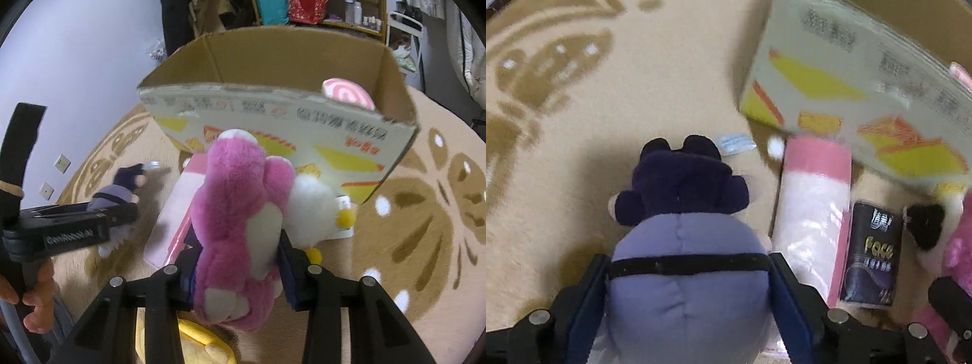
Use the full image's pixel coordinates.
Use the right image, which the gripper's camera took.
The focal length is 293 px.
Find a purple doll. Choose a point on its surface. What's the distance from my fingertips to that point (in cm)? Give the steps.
Where the fingertips would meet: at (687, 259), depth ≈ 13.1 cm
Purple doll: at (687, 301), depth ≈ 8.6 cm
Forward = object depth − fingertip depth = 8.6 − 13.1 = -4.5 cm
Right of the fingertips ≈ 0.0 cm
Down from the fingertips ≈ 0.2 cm
Distance = √(forward² + right² + down²) = √((-4.5)² + 0.0² + 0.2²) = 4.5 cm
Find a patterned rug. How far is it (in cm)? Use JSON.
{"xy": [512, 177], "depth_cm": 16.8}
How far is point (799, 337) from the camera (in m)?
0.07
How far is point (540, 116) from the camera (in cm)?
18.6
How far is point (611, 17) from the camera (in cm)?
23.7
